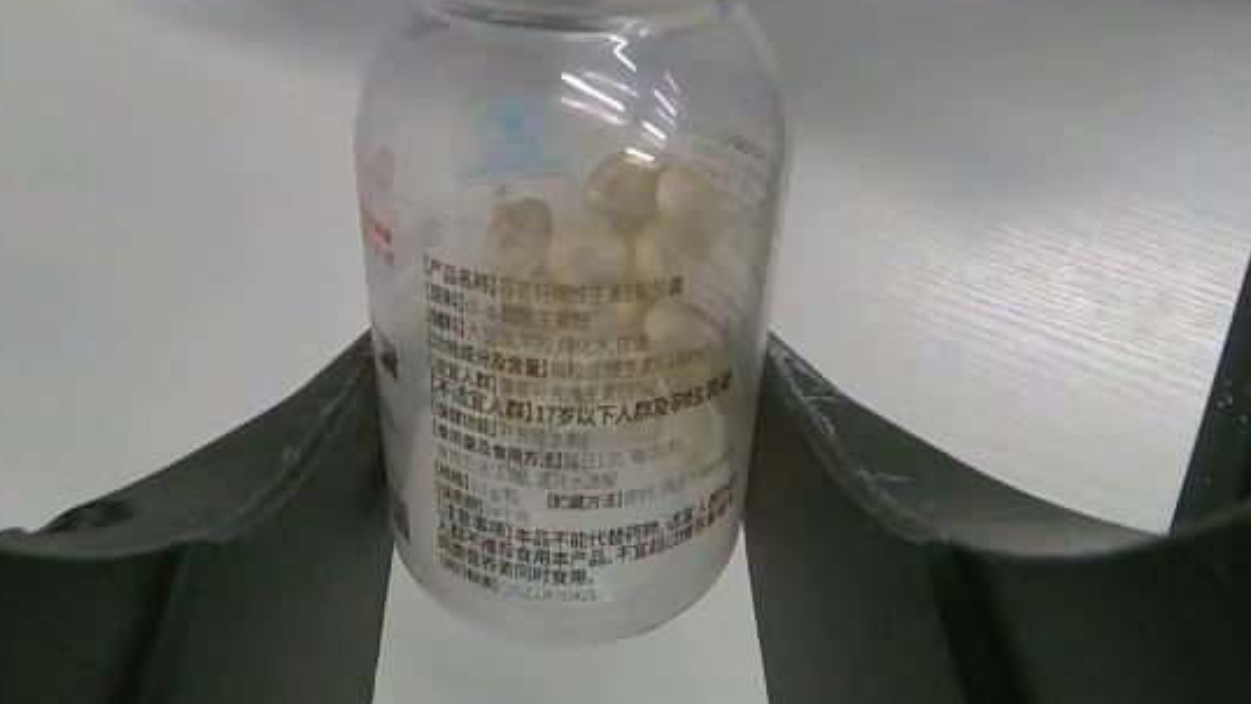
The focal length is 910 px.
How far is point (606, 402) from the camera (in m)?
0.100
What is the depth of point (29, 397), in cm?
45.5
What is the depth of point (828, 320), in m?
0.372
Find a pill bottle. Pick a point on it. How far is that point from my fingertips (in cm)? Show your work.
Where the fingertips would meet: pixel (576, 344), depth ≈ 14.9 cm
Pill bottle: pixel (571, 124), depth ≈ 9.2 cm
Forward = object depth − fingertip depth = 9.2 − 14.9 = -5.7 cm
Right of the fingertips ≈ 0.0 cm
Down from the fingertips ≈ -2.9 cm
Straight-line distance = √(forward² + right² + down²) = √((-5.7)² + 0.0² + (-2.9)²) = 6.4 cm
